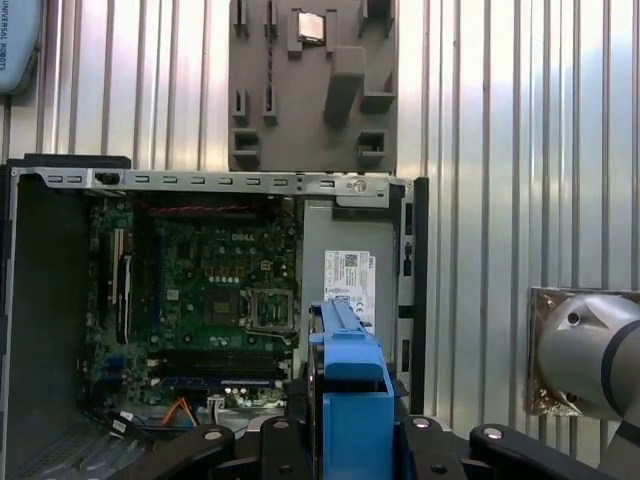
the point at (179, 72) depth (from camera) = 0.49 meters
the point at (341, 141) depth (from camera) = 0.49 meters
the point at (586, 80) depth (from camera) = 0.51 meters
